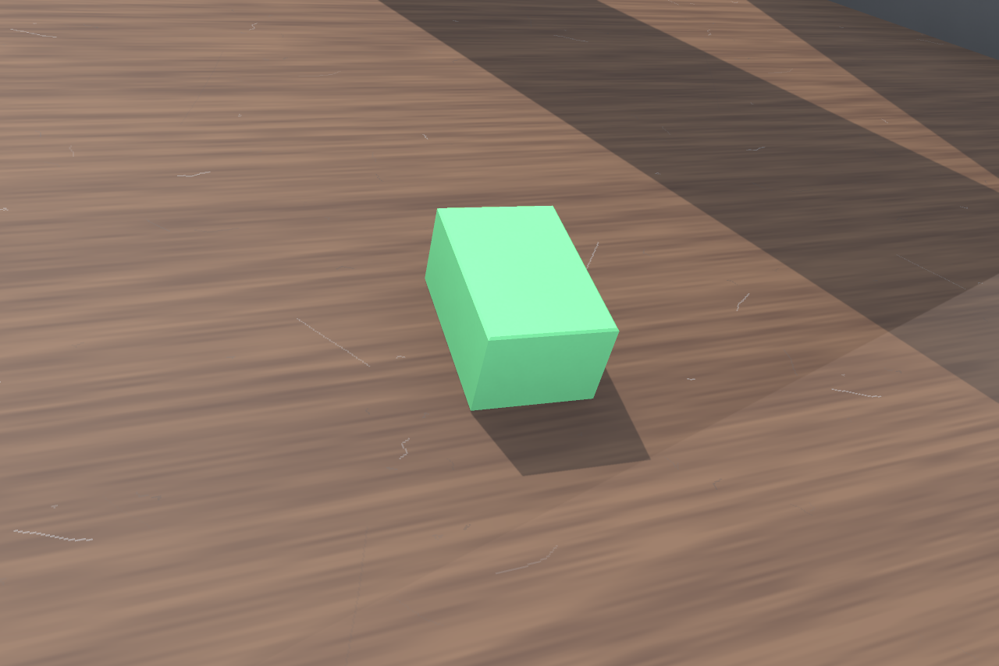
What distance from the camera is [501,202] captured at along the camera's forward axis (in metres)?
0.27

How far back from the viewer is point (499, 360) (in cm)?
19.5

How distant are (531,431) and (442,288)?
0.04m

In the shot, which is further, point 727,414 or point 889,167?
point 889,167

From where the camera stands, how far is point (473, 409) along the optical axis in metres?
0.20

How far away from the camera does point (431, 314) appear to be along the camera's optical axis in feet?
0.74

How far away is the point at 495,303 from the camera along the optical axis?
0.647ft

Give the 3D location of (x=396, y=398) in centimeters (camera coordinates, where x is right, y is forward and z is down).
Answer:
(-2.3, 20.3, 1.5)

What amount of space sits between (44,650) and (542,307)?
0.11 m

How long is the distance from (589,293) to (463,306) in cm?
2.9

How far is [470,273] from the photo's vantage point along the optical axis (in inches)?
7.99

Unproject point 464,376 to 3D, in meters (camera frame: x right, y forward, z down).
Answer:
(-0.008, 0.207, 0.010)

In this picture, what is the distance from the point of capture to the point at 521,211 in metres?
0.22

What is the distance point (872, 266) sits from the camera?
0.28 meters

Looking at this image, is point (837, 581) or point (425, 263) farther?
point (425, 263)

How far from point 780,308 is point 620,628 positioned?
117mm

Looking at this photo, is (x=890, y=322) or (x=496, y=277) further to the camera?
(x=890, y=322)
